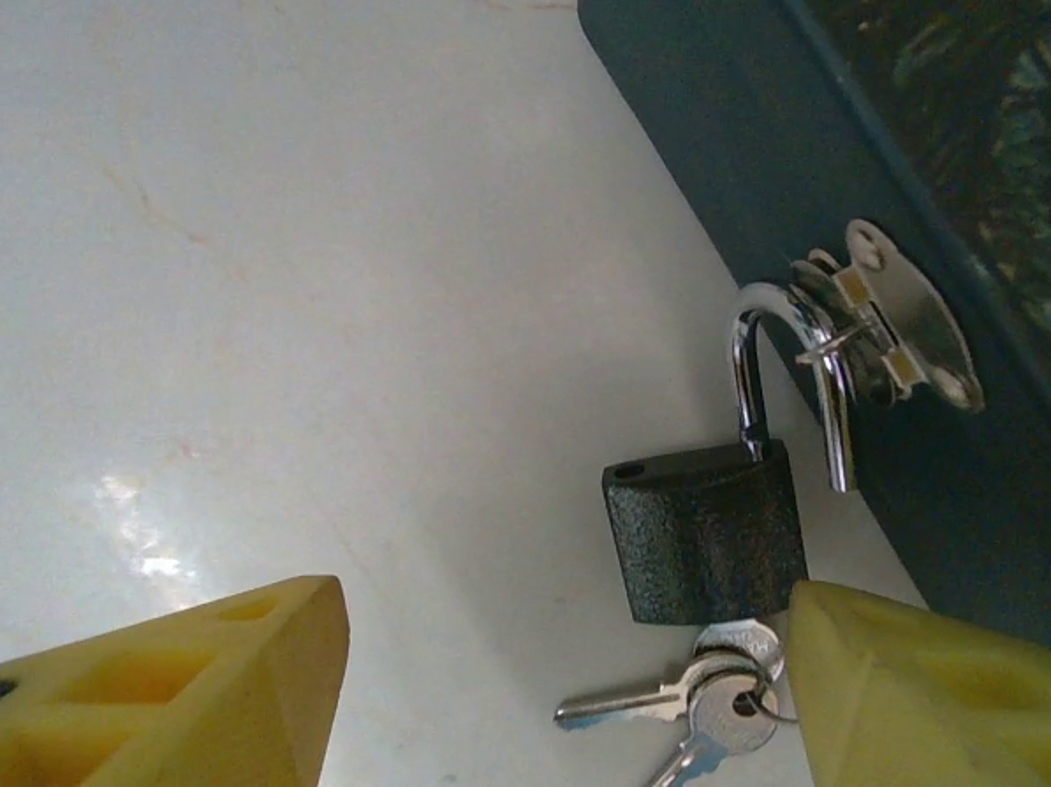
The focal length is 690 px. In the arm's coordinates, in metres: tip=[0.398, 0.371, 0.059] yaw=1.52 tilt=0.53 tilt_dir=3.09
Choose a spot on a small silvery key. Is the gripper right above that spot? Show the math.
Small silvery key: pixel (620, 703)
Going straight down, the gripper lands at: (568, 554)
Offset right in the picture: about 0.010 m
Offset up in the picture: about -0.028 m
Picture right, in the arm's axes = (cos(yaw), sin(yaw)) = (cos(1.52), sin(1.52)) = (0.051, 0.999)
Picture up, in the arm's axes = (-sin(yaw), cos(yaw)) = (-0.999, 0.051)
Move = offset right * picture right + offset up * picture up = 0.010 * (0.051, 0.999) + (-0.028) * (-0.999, 0.051) = (0.028, 0.009) m
Target = tip + move = (0.398, 0.371) + (0.028, 0.009) = (0.426, 0.380) m
Length of the move = sqrt(0.028^2 + 0.009^2) = 0.029 m
Lined up (within 0.02 m)? 0.029 >= 0.02, so no
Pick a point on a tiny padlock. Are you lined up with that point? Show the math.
Tiny padlock: pixel (705, 532)
Going straight down, the gripper lands at: (568, 554)
Offset right in the picture: about 0.023 m
Offset up in the picture: about 0.007 m
Picture right, in the arm's axes = (cos(yaw), sin(yaw)) = (cos(1.52), sin(1.52)) = (0.051, 0.999)
Picture up, in the arm's axes = (-sin(yaw), cos(yaw)) = (-0.999, 0.051)
Move = offset right * picture right + offset up * picture up = 0.023 * (0.051, 0.999) + 0.007 * (-0.999, 0.051) = (-0.006, 0.023) m
Target = tip + move = (0.398, 0.371) + (-0.006, 0.023) = (0.392, 0.394) m
Length of the move = sqrt((-0.006)^2 + 0.023^2) = 0.024 m
Lined up (within 0.02 m)? 0.024 >= 0.02, so no
